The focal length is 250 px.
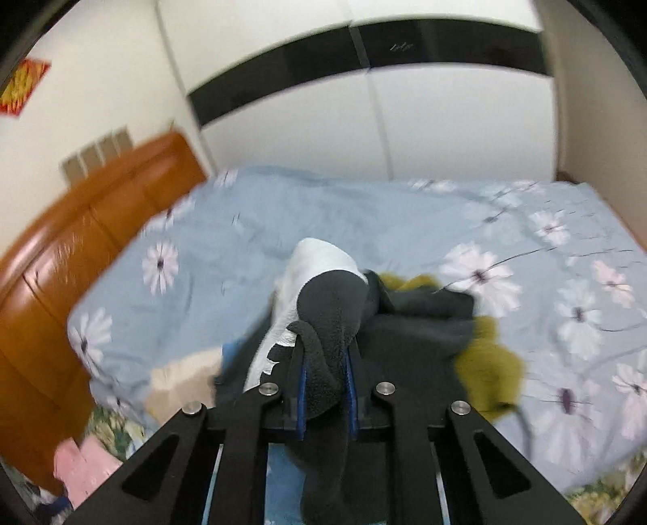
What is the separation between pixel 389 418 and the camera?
66 mm

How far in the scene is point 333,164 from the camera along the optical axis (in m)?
1.133

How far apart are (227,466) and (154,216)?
1117 millimetres

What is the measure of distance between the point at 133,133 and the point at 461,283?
1.461m

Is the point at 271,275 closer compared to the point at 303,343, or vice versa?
the point at 303,343

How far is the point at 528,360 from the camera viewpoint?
294 mm

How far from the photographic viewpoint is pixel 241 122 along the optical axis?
42.56 inches

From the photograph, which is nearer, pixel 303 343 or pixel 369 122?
pixel 303 343

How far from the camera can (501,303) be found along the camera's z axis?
0.417m

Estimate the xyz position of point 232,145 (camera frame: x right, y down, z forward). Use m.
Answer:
(-0.510, -0.732, 1.192)

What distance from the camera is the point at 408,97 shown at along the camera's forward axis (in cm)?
81.5

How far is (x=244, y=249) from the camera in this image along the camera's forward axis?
0.790m

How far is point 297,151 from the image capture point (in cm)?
113.2

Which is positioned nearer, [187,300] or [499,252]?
[499,252]

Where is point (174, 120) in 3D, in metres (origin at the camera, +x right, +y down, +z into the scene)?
(-0.829, -0.867, 1.000)

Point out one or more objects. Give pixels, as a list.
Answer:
- dark fleece garment (336, 307)

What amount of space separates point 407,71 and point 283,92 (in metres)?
0.576

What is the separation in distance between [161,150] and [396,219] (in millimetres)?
1071
